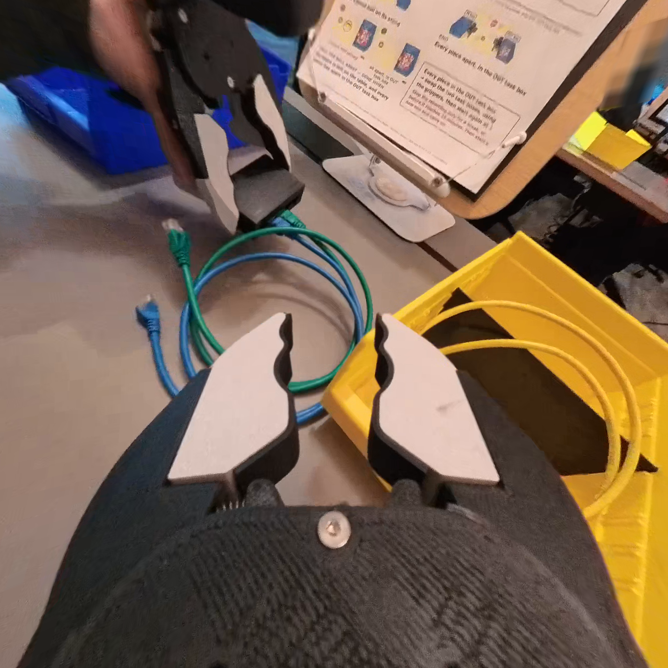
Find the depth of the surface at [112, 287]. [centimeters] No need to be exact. 25 centimeters
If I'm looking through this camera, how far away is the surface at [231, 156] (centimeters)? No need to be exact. 42 centimeters
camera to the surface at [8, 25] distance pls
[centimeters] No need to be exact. 18 centimeters
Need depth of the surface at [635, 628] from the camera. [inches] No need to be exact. 6 inches
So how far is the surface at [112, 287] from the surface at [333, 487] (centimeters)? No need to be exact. 25 centimeters
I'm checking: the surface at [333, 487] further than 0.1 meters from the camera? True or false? true
